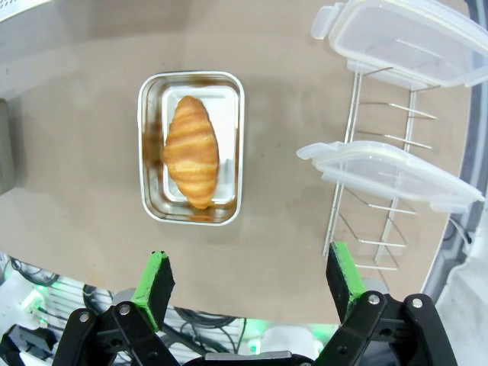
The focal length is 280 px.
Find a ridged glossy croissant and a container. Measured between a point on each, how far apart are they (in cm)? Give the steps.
Ridged glossy croissant: pixel (191, 152), depth ≈ 32.8 cm
Container: pixel (219, 89), depth ≈ 35.1 cm
Offset in the image plane ≈ 9.3 cm
Depth offset = 35.1 - 32.8 = 2.3 cm
Straight-line distance = √(offset in the image plane² + depth offset²) = √(9.3² + 2.3²) = 9.6 cm
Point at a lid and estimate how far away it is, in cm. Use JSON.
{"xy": [431, 45], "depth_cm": 21.0}
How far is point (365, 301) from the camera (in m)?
0.085
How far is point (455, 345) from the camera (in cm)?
106.1
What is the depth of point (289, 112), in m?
0.353
